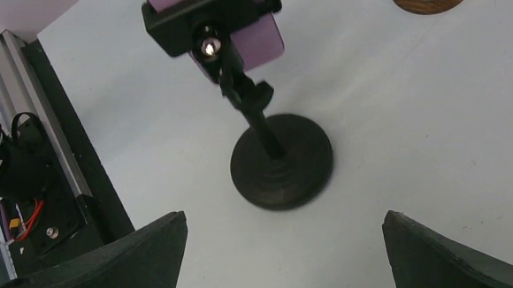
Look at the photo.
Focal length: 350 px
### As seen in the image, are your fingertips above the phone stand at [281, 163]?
no

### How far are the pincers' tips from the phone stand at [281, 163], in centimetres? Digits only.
22.0

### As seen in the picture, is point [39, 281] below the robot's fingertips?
yes

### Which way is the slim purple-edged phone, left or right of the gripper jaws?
left

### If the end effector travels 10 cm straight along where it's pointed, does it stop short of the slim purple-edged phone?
yes

